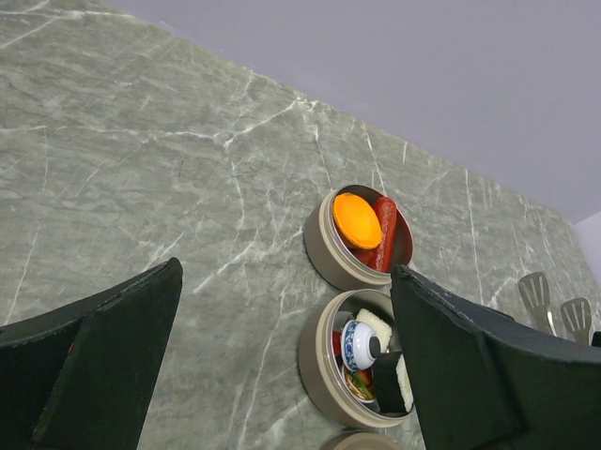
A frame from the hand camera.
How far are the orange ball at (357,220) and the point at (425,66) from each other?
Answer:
The 3D distance between the orange ball at (357,220) and the point at (425,66) comes to 29.0 cm.
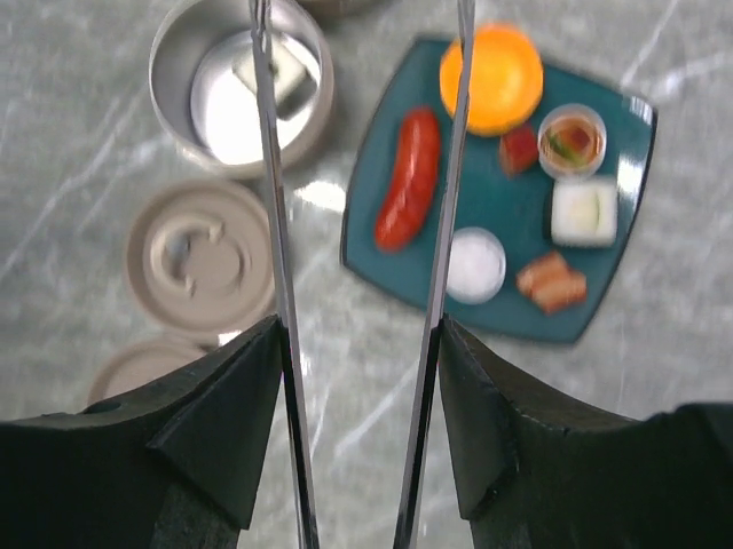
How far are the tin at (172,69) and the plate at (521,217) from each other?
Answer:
The 3D distance between the tin at (172,69) and the plate at (521,217) comes to 25.2 cm.
